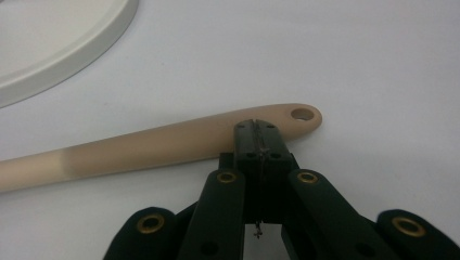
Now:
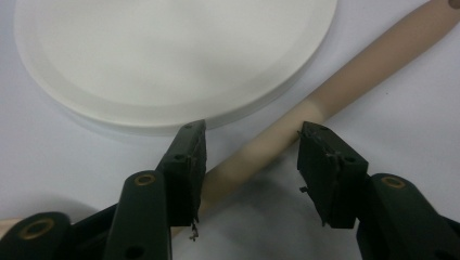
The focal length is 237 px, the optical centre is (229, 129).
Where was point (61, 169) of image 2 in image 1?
out of view
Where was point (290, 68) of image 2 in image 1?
[72, 50]
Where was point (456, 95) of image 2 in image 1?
[218, 59]
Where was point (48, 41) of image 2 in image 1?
out of view
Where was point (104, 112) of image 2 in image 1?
out of view
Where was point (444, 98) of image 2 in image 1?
[209, 61]
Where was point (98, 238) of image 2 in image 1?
on the gripper
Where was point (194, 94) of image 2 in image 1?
out of view
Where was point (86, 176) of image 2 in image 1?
out of view
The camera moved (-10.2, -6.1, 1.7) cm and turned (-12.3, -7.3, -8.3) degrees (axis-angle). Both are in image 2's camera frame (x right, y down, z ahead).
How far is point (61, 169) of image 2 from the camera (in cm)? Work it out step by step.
In image 1: out of view, so can't triangulate
Estimated depth: about 12.7 cm
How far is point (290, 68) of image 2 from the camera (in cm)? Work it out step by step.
In image 1: (72, 50)
Lens distortion: small
Without the rotation = (72, 50) rotated by (12.3, 7.3, 8.3) degrees = (115, -25)
Disparity in x = 115 - 290 = -175 px
Pixels from centre = 115 - 229 = -114 px
Depth = (focal length * move right - pixels from centre * move ahead) / disparity = (237 * (-10.2) - (-114) * 1.7) / (-175) = (-2417.4 - (-193.8)) / (-175) = -2223.6 / (-175) = 12.7 cm
